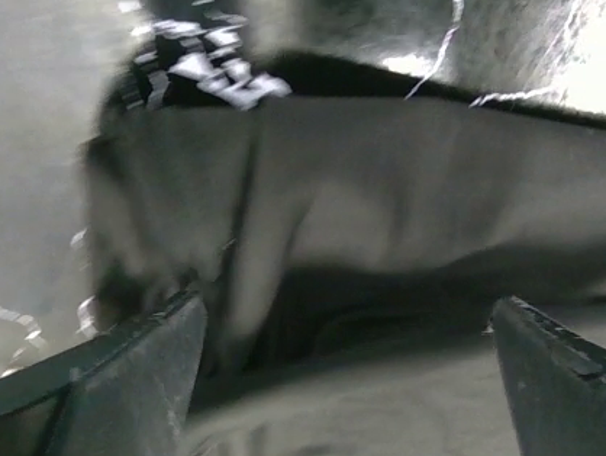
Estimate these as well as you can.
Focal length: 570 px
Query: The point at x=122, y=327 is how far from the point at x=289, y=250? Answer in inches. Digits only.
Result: 2.2
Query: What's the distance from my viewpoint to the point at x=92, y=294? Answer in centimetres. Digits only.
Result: 19.0
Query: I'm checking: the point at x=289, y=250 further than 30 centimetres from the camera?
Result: nope
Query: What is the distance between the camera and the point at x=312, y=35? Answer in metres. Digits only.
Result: 0.124
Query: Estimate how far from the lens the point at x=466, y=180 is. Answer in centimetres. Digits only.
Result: 14.6
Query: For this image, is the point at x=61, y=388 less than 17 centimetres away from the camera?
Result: yep
